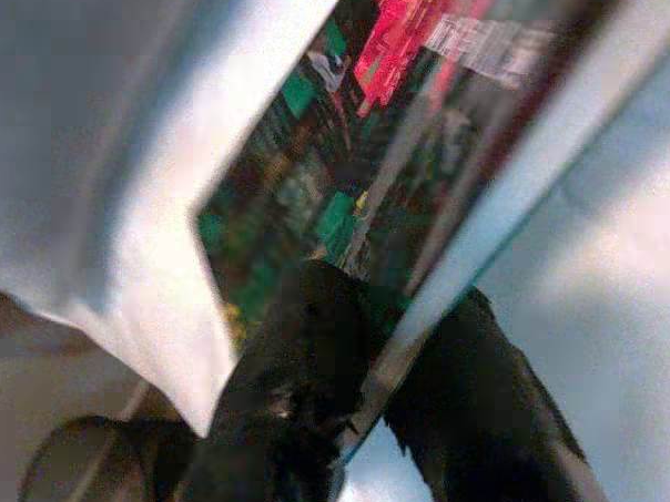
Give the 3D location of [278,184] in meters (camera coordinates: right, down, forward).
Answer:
(-0.022, -0.026, 0.172)

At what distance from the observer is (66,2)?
15.3 centimetres

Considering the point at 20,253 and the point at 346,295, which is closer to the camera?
the point at 346,295

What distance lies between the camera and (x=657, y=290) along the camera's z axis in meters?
0.103

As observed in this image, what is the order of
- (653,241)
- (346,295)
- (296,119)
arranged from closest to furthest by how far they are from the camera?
(346,295) < (653,241) < (296,119)

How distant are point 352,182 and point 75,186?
13.6 centimetres

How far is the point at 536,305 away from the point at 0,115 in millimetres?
188

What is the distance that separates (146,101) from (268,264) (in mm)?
101

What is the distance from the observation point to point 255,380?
0.209ft

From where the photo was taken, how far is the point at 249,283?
17.1cm

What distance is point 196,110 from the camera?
7.46 inches

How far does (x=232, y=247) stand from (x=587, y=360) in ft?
0.418

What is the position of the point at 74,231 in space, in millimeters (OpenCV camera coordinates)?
(-122, -9, 208)

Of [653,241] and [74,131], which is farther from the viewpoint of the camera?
[74,131]

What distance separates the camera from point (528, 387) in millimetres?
61

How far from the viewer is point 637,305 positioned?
10.3cm

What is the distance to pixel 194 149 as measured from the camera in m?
0.188

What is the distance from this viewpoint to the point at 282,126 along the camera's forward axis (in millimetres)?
175

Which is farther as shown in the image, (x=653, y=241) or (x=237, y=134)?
(x=237, y=134)

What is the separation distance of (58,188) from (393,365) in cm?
18.7

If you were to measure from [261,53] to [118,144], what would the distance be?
0.080 m

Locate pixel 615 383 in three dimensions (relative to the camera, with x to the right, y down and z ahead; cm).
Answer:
(6.4, 3.0, 10.1)

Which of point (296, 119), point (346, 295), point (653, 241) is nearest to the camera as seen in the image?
point (346, 295)
